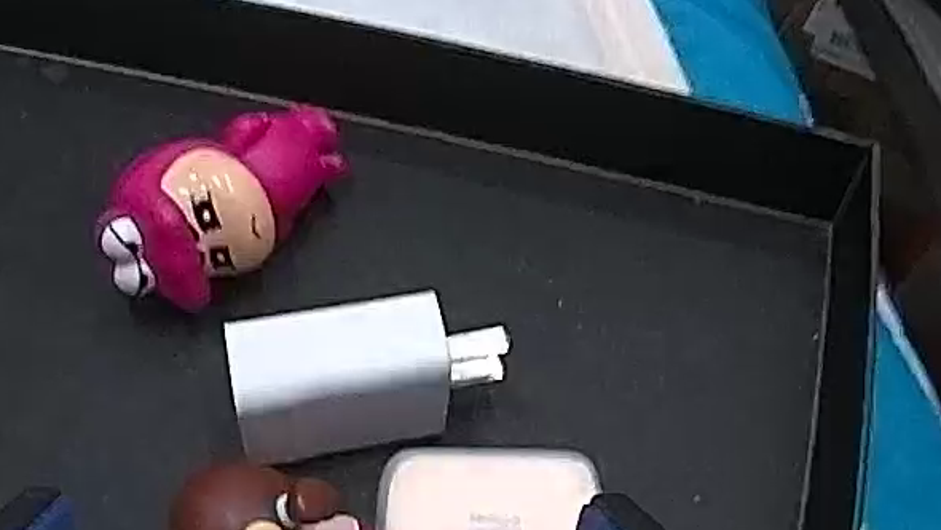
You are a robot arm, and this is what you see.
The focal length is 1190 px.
For my lab report, what is the width of the pink figurine at pixel (195, 206)? In centimeters, please.
Answer: 3.6 centimetres
Sanity check: how long is the pink figurine at pixel (195, 206) really? In centimeters, please.
Answer: 6.9 centimetres
Looking at this photo, what's the depth of the pink figurine at pixel (195, 206)? In centimeters, please.
Answer: 28.1 centimetres
